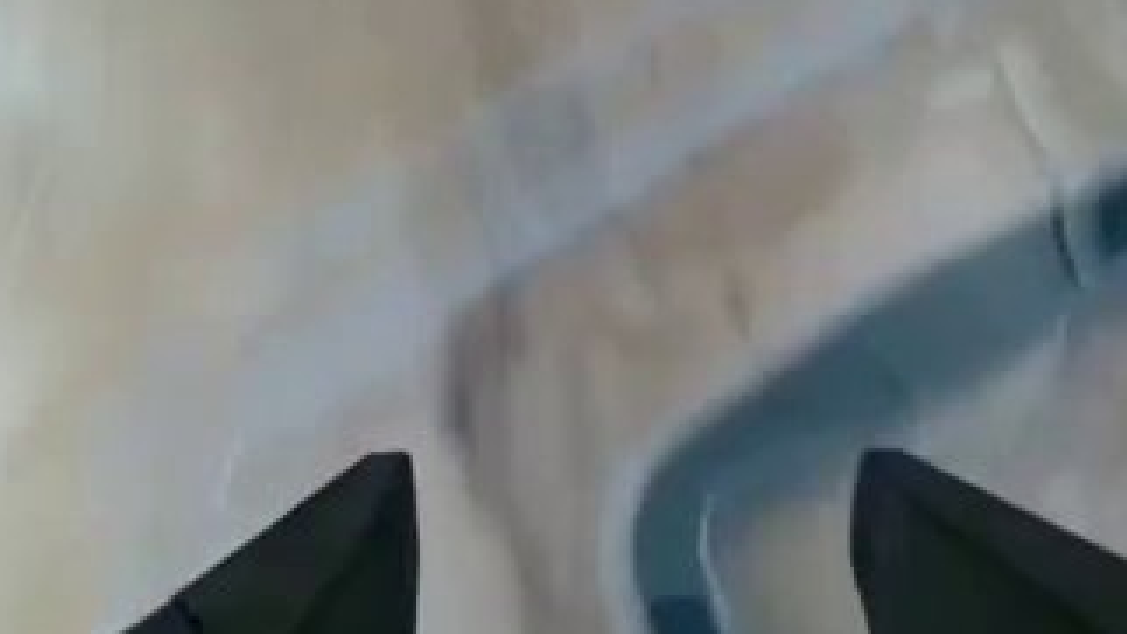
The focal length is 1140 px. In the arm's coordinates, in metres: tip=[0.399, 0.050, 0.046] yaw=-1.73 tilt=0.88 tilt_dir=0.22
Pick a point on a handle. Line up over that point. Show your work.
Handle: at (999, 348)
Where the gripper would land: (764, 610)
Gap right in the image ≈ 0.035 m
Gap up in the image ≈ 0.031 m
Image right, in the arm's axes = (cos(yaw), sin(yaw)) = (cos(-1.73), sin(-1.73)) = (-0.159, -0.987)
Image up, in the arm's axes = (-sin(yaw), cos(yaw)) = (0.987, -0.159)
Move = gap right * image right + gap up * image up = 0.035 * (-0.159, -0.987) + 0.031 * (0.987, -0.159) = (0.025, -0.039) m
Goal = tip + move = (0.399, 0.050) + (0.025, -0.039) = (0.424, 0.011) m
Distance to move = sqrt(0.025^2 + (-0.039)^2) = 0.046 m
Lined up before the move (within 0.02 m)? 0.046 >= 0.02, so no
